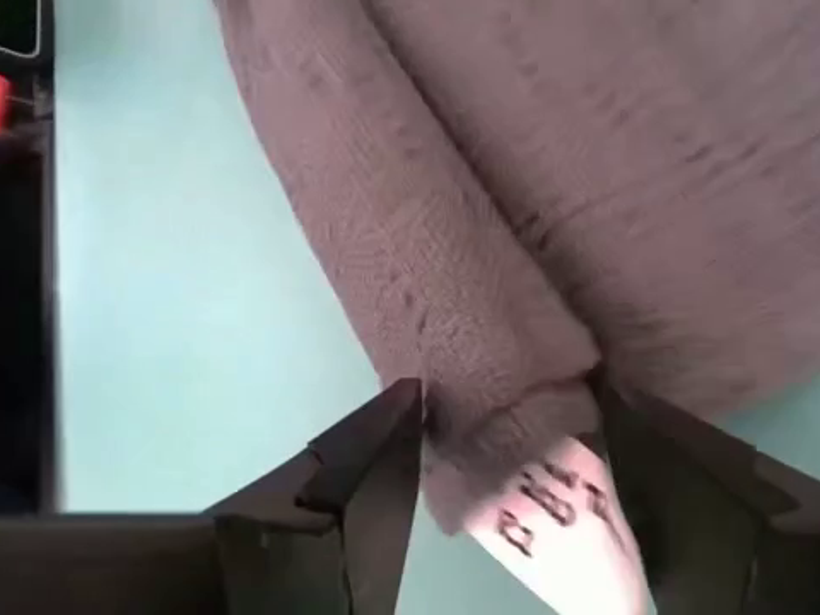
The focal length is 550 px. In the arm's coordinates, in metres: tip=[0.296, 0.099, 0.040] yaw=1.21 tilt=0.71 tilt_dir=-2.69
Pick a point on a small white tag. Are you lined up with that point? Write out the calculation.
Small white tag: at (552, 530)
Spot straight below the gripper: (515, 403)
Error right in the picture ≈ 0.005 m
Error up in the picture ≈ -0.026 m
Picture right, in the arm's axes = (cos(yaw), sin(yaw)) = (cos(1.21), sin(1.21)) = (0.353, 0.936)
Picture up, in the arm's axes = (-sin(yaw), cos(yaw)) = (-0.936, 0.353)
Move = error right · picture right + error up · picture up = 0.005 · (0.353, 0.936) + (-0.026) · (-0.936, 0.353) = (0.026, -0.004) m
Target = tip + move = (0.296, 0.099) + (0.026, -0.004) = (0.322, 0.095) m
Distance to move = √(0.026² + (-0.004)²) = 0.026 m
Lined up (within 0.02 m)? 0.026 ≥ 0.02, so no
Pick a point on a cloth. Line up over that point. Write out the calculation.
Cloth: at (732, 161)
Spot straight below the gripper: (515, 403)
Error right in the picture ≈ 0.039 m
Error up in the picture ≈ 0.051 m
Picture right, in the arm's axes = (cos(yaw), sin(yaw)) = (cos(1.21), sin(1.21)) = (0.353, 0.936)
Picture up, in the arm's axes = (-sin(yaw), cos(yaw)) = (-0.936, 0.353)
Move = error right · picture right + error up · picture up = 0.039 · (0.353, 0.936) + 0.051 · (-0.936, 0.353) = (-0.034, 0.055) m
Target = tip + move = (0.296, 0.099) + (-0.034, 0.055) = (0.262, 0.154) m
Distance to move = √((-0.034)² + 0.055²) = 0.065 m
Lined up before the move (within 0.02 m)? 0.065 ≥ 0.02, so no
